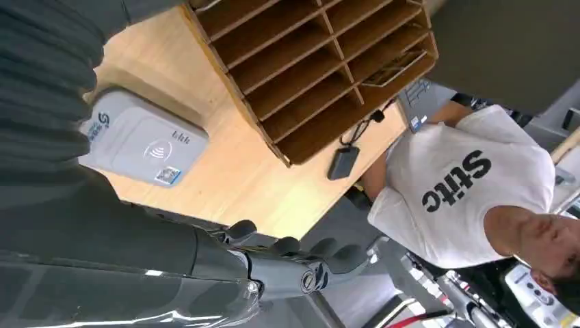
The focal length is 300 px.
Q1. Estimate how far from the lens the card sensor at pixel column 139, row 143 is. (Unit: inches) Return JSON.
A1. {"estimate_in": 12.1}

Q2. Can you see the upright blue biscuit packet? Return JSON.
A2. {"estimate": false}

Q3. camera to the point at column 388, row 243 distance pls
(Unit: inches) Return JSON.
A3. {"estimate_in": 138.0}

